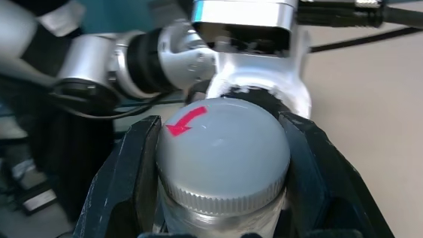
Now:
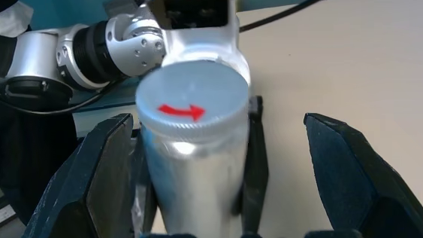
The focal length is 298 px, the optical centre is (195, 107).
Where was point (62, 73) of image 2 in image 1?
[112, 79]
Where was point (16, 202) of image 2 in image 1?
[57, 188]
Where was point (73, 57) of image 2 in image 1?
[126, 64]
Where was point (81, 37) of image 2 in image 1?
[135, 43]
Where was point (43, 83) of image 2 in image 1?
[94, 85]
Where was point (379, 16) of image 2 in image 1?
out of view
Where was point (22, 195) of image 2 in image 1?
[64, 183]
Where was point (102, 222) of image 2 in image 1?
on the gripper
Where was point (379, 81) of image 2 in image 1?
out of view
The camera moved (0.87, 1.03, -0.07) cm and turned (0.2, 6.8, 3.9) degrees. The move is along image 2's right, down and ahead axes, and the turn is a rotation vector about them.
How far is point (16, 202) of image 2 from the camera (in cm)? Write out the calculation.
Same point in image 1: (57, 188)
Lens distortion: small
Without the rotation = (57, 188) rotated by (-0.2, -6.8, -3.9) degrees = (18, 205)
Shift in y = 205 − 202 = 3 px, too small to triangulate
Estimated depth ≈ 83.8 cm
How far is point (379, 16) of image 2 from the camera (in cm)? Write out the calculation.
Same point in image 1: out of view, so can't triangulate
Estimated depth ≈ 57.1 cm
